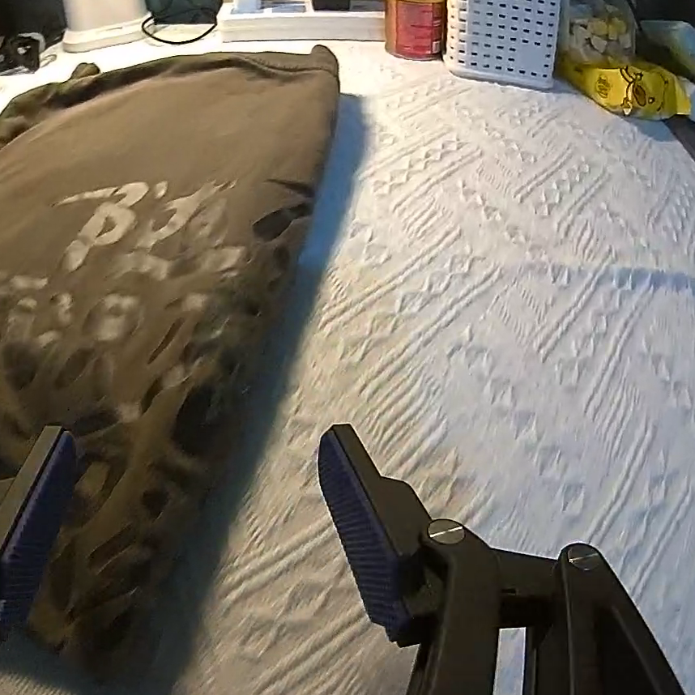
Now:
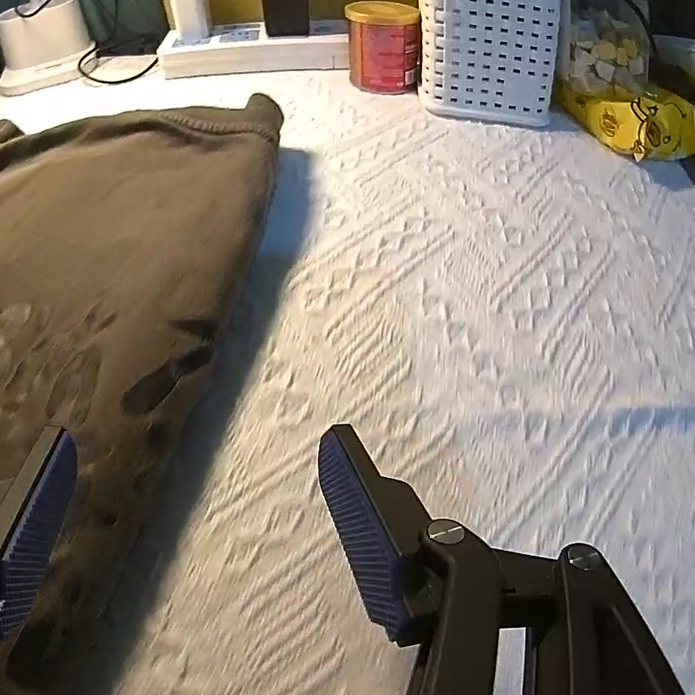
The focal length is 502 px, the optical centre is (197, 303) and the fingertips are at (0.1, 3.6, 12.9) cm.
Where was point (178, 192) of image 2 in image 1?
[264, 109]
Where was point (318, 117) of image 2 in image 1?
[363, 72]
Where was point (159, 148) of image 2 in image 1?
[242, 80]
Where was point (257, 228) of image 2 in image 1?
[332, 134]
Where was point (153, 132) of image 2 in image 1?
[235, 68]
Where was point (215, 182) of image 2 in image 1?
[294, 102]
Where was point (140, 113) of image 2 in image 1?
[223, 54]
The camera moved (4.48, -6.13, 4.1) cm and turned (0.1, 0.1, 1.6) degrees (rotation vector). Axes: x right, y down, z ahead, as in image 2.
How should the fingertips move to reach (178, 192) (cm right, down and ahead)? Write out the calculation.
In image 1: (264, 109)
Lens distortion: too large to triangulate
Estimated depth ≈ 23.4 cm
Right of the camera = (x - centre x) × depth / focal length = (178 - 197) × 23.4 / 502 = -0.9 cm
Down from the camera = (y - centre y) × depth / focal length = (192 - 303) × 23.4 / 502 = -5.2 cm
Offset = (right, down, depth) - fingertips = (-0.9, -5.2, 23.4) - (0.1, 3.6, 12.9) = (-1.0, -8.8, 10.5) cm
Between the fingers? no
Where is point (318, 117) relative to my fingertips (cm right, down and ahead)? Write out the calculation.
In image 1: (363, 72)
Lens distortion: too large to triangulate
Estimated depth ≈ 31.2 cm
Right of the camera ≈ 8.1 cm
Down from the camera ≈ -12.4 cm
Offset = (right, down, depth) - fingertips = (8.1, -12.4, 31.2) - (0.1, 3.6, 12.9) = (8.0, -16.0, 18.3) cm
Between the fingers? no
